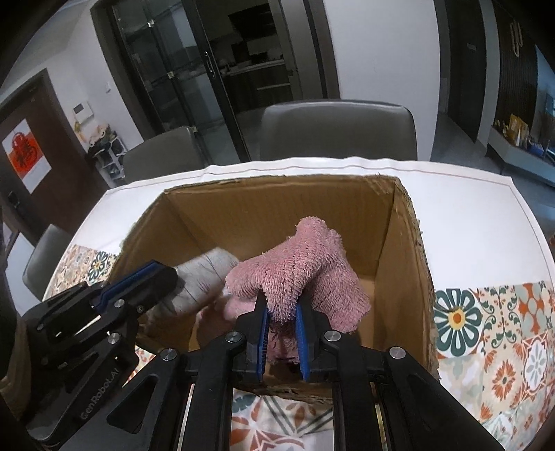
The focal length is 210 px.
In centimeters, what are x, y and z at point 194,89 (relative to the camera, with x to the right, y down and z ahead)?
(-61.4, -106.0, 115.2)

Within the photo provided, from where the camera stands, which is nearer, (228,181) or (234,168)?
(228,181)

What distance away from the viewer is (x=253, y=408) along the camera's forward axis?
0.182 meters

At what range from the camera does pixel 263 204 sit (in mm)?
189

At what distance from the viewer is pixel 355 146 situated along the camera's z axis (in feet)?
1.392

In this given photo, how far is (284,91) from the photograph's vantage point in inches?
100.07

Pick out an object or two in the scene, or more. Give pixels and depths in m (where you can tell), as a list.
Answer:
- patterned tablecloth (493,326)
- open cardboard box (409,249): 0.116 m
- fluffy pink cloth (306,273): 0.107 m
- pale grey-white cloth (204,278): 0.158 m

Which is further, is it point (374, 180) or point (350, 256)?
point (350, 256)

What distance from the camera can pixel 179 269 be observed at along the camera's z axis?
0.157m

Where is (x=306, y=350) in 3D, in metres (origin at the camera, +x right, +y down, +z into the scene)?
(0.010, 0.041, 0.071)

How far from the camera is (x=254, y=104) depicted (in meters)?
2.810

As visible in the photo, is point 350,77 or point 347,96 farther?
point 347,96

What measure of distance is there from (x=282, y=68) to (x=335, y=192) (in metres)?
3.145

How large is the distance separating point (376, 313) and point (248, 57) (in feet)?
12.350

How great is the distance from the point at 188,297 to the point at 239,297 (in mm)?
49

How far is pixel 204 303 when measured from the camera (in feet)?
0.509

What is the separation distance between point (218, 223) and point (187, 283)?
90 millimetres

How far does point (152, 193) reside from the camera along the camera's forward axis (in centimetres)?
53.3
